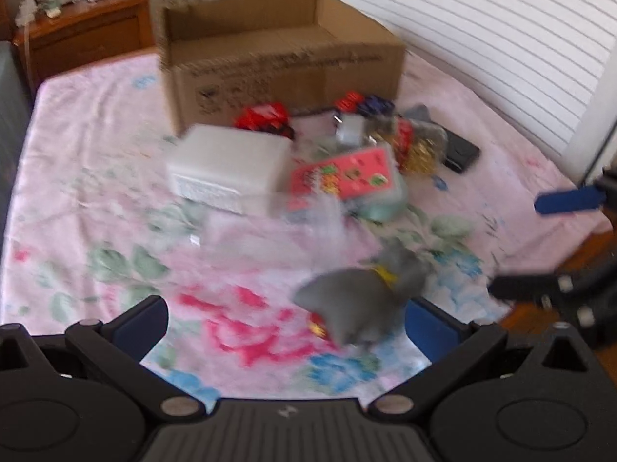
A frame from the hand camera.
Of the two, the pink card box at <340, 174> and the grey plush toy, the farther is the pink card box.
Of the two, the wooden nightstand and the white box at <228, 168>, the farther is the wooden nightstand.
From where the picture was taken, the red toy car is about 0.314 meters away.
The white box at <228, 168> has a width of 0.091 meters.
